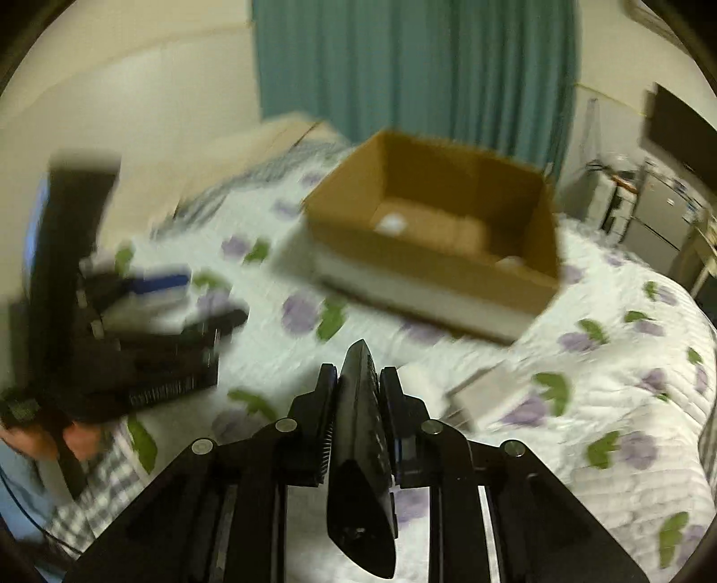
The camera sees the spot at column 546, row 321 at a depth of 252 mm.
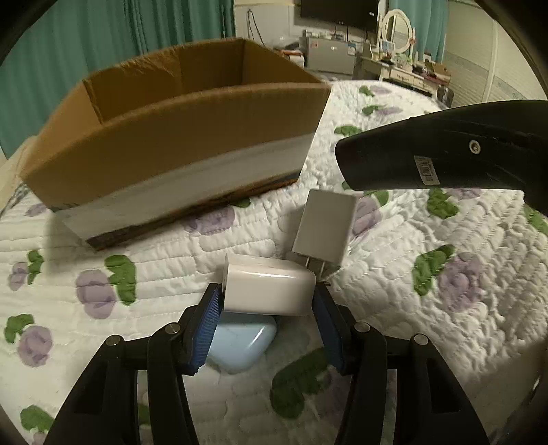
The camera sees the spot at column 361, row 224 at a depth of 166 mm.
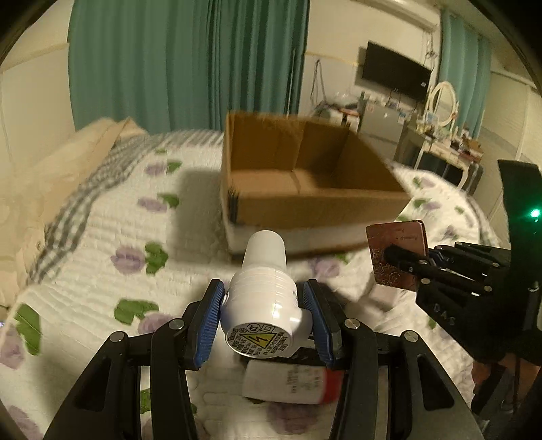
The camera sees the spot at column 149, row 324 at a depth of 155 mm.
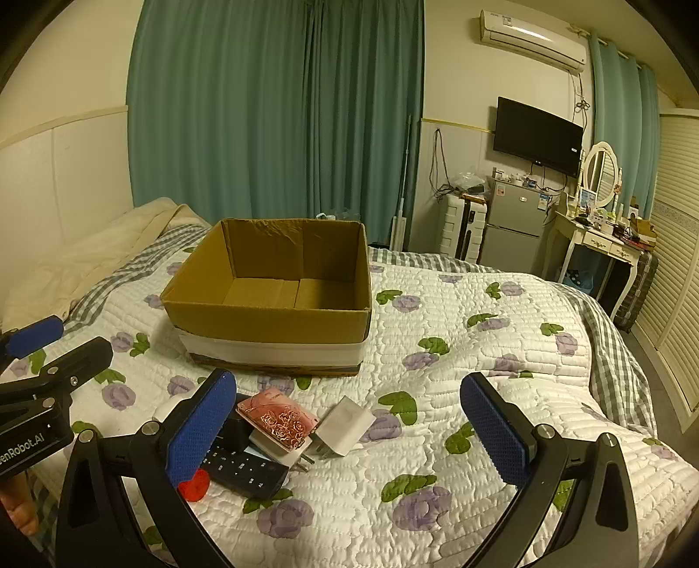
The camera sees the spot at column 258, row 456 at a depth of 215 mm.
